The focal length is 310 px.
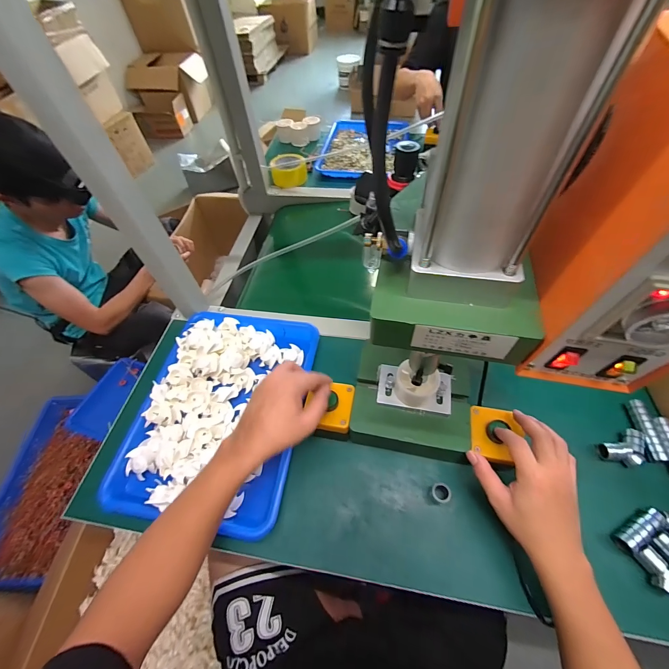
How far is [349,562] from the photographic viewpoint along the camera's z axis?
1.279 feet

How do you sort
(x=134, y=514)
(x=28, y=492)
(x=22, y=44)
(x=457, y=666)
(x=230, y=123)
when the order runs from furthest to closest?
(x=28, y=492), (x=230, y=123), (x=457, y=666), (x=134, y=514), (x=22, y=44)

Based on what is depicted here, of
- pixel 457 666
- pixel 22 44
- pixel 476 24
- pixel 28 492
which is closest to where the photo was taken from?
pixel 476 24

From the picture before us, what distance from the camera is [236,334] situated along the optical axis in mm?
566

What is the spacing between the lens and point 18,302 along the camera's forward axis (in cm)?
96.7

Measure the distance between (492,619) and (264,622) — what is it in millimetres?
367

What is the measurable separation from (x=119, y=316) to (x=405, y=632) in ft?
3.600

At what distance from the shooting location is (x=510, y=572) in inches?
14.90

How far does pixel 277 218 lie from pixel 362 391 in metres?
0.666

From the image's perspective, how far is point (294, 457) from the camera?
0.452 m

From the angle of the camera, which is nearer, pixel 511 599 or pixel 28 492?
pixel 511 599

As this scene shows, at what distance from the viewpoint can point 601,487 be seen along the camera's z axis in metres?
0.457

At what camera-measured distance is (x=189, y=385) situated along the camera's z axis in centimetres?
50.4

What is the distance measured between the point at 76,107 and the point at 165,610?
0.539 meters

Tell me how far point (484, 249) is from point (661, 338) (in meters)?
0.105

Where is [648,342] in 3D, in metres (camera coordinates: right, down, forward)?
(0.178, 0.004, 0.177)

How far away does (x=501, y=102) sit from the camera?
139mm

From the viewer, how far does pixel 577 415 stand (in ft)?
1.654

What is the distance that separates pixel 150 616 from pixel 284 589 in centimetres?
29.4

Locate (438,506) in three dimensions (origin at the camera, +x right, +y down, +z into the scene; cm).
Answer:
(14.1, 23.2, 42.2)

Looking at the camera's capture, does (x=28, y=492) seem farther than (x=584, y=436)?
Yes

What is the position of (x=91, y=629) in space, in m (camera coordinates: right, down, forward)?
(-0.212, 0.257, 0.272)

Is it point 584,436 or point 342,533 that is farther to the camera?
point 584,436
